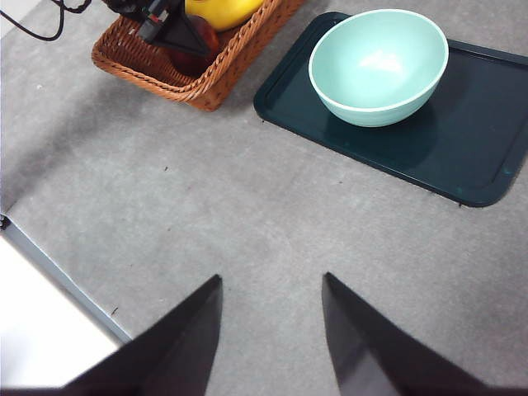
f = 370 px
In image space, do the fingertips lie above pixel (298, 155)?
No.
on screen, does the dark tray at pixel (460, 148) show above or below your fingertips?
Above.
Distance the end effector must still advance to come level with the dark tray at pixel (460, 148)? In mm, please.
Around 223 millimetres.
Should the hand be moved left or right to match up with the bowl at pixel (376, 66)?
Right.
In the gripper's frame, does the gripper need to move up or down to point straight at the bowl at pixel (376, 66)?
Up.
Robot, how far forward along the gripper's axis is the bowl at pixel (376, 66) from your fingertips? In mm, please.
Around 304 millimetres.
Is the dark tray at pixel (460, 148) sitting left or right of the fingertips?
Right.
